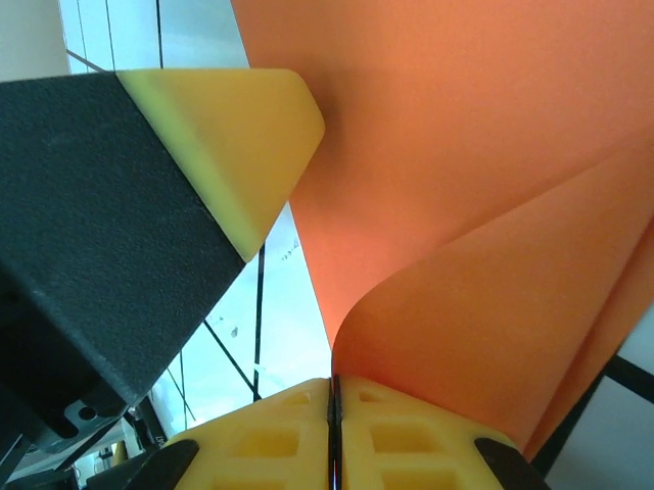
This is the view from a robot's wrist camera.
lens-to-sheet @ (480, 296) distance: 2.8 inches
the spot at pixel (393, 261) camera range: 3.6 inches
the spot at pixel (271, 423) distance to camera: 2.8 inches
